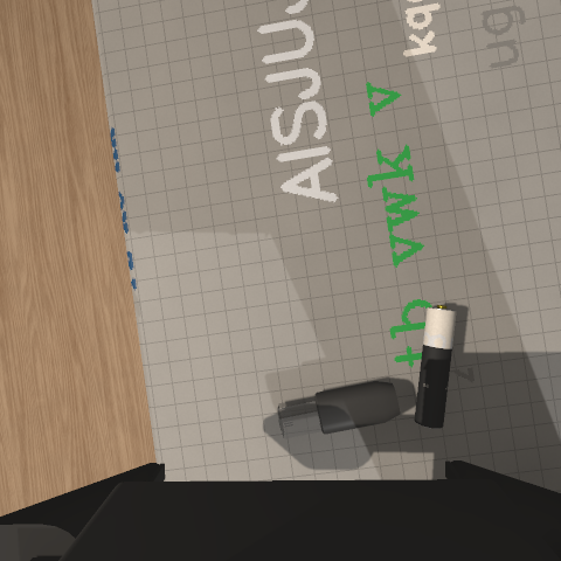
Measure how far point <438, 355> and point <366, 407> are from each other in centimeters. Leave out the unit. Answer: 3.3
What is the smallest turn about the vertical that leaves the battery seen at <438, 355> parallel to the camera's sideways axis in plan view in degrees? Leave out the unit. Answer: 83
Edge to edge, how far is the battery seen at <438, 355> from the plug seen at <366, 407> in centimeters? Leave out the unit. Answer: 0.6
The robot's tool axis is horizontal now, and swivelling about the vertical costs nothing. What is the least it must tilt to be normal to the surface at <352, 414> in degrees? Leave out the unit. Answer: 89
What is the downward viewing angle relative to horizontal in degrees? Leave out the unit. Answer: 85
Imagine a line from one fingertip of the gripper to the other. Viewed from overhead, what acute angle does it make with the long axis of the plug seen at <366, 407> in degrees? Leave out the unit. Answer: 11
